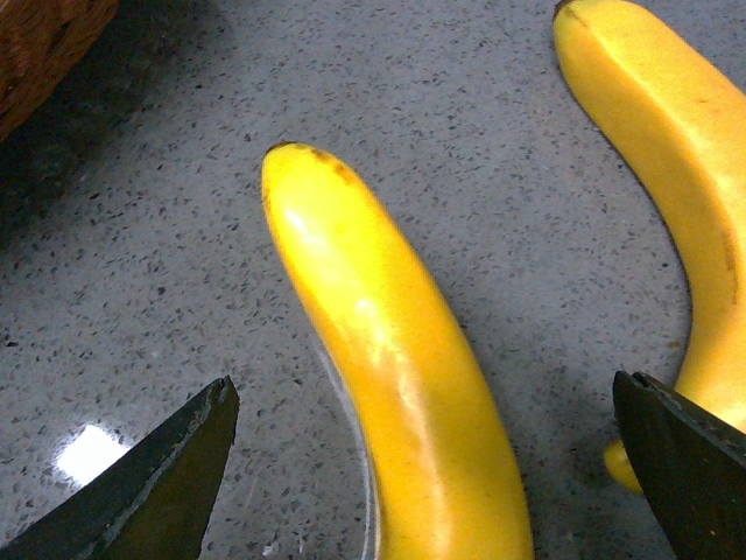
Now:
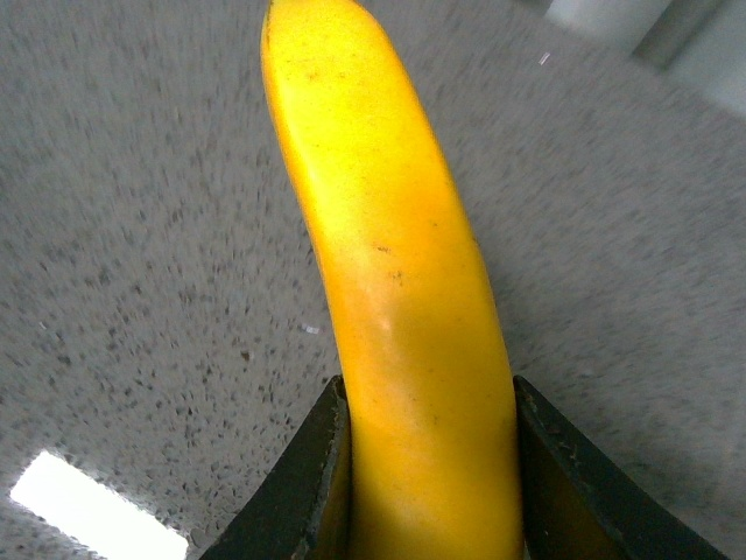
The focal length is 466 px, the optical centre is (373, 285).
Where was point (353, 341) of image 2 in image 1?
moved
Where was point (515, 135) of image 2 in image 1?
out of view
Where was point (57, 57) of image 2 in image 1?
out of view
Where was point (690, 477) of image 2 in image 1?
out of view
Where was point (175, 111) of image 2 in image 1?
out of view
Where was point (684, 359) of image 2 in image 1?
out of view
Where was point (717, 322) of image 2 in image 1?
out of view
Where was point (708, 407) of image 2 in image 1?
out of view
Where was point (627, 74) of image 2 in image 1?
out of view
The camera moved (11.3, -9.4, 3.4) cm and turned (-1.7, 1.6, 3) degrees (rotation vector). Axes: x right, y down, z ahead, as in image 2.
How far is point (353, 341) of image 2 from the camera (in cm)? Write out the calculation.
In image 1: it moved, so can't triangulate
Estimated depth: about 8.2 cm
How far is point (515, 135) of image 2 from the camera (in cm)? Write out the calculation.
In image 1: out of view, so can't triangulate
Estimated depth: about 19.8 cm
